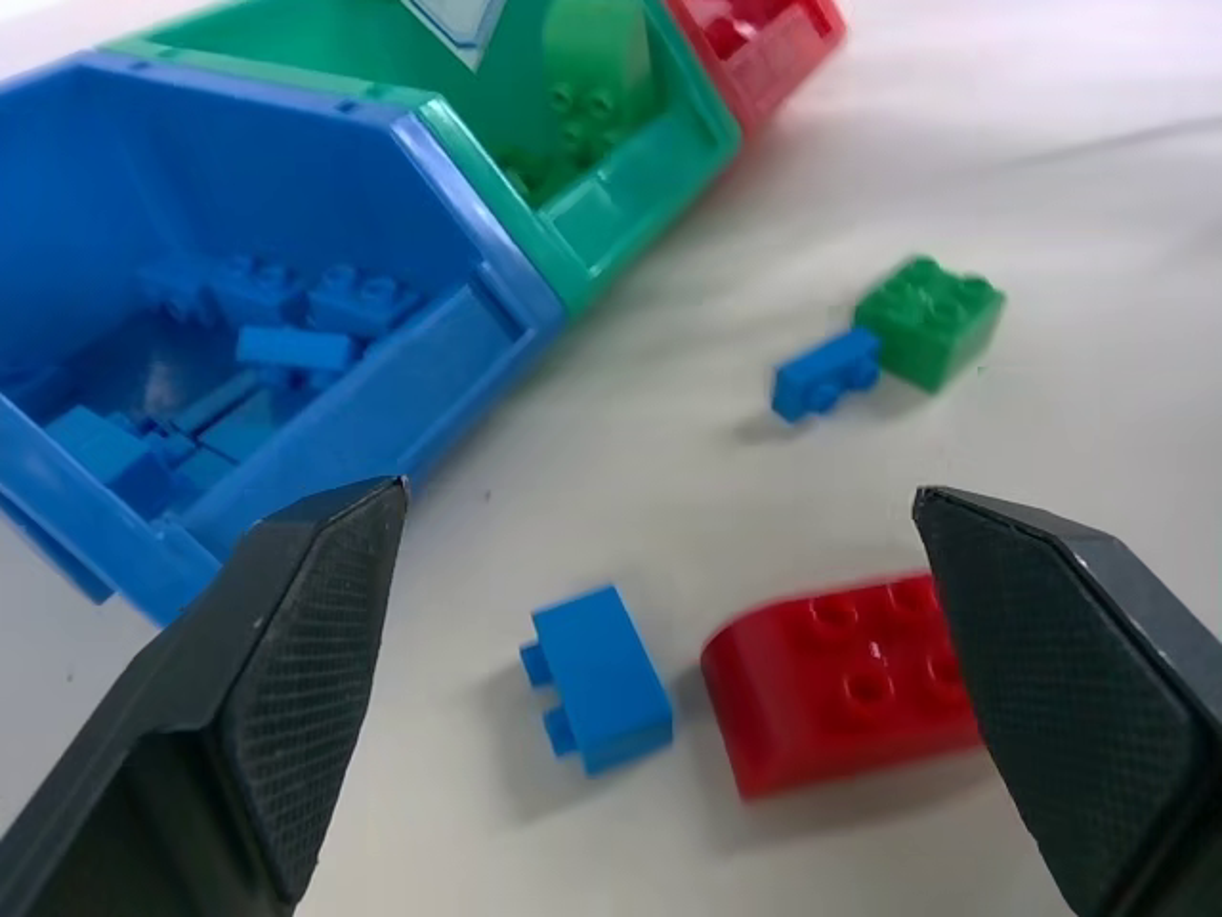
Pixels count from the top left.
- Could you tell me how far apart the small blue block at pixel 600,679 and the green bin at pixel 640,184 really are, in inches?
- Roughly 6.4 inches in a straight line.
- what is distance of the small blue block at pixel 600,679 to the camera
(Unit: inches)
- The small blue block at pixel 600,679 sits about 5.8 inches away.
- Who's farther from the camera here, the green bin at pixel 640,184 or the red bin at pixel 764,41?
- The more distant is the red bin.
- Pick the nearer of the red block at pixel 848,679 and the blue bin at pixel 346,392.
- The red block is nearer.
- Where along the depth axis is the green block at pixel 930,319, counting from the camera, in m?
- Roughly 0.208 meters.
